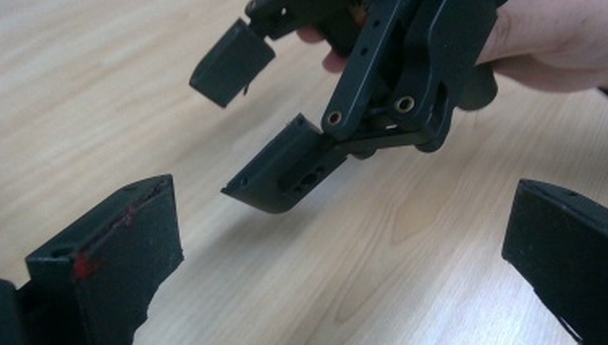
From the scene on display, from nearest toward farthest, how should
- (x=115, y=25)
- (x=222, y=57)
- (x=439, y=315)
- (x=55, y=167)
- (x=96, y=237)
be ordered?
(x=96, y=237), (x=222, y=57), (x=439, y=315), (x=55, y=167), (x=115, y=25)

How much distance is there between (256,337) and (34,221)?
0.157m

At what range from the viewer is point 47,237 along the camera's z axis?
0.212 meters

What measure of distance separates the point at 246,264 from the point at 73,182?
133 millimetres

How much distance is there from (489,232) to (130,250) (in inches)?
8.56

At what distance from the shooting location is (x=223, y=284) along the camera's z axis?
19.8cm

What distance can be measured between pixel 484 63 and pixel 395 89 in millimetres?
87

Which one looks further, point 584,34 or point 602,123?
point 602,123

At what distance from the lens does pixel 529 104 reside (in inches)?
11.53

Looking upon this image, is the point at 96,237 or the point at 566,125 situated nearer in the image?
the point at 96,237

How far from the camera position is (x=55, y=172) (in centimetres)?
23.9

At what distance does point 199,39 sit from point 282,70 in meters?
0.088

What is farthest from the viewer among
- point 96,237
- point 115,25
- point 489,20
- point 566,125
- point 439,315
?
point 115,25

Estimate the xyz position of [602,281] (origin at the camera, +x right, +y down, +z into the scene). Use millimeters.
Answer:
(55, 20, 63)

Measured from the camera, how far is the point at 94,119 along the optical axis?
268 millimetres

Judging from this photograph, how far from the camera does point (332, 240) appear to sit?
0.708 feet

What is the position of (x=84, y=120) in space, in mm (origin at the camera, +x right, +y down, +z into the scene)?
(-166, -39, 267)

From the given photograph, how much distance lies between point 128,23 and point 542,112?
0.384 meters

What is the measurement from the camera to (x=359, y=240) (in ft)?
0.710

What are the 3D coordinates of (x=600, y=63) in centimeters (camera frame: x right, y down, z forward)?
(12.2, -4.4, 14.2)

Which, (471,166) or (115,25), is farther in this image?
(115,25)

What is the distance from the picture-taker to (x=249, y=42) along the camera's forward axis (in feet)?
0.556

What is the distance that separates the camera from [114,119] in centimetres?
26.9
